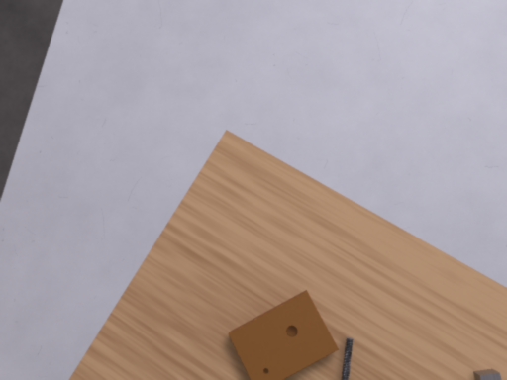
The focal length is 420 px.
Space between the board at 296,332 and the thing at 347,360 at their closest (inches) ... 0.2
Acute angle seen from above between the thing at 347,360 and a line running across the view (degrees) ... 81
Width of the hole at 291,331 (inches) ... 0.3
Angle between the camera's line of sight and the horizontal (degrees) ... 79
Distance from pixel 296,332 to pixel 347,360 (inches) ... 1.7
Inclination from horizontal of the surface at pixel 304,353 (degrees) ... 0
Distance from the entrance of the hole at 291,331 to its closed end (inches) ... 0.2
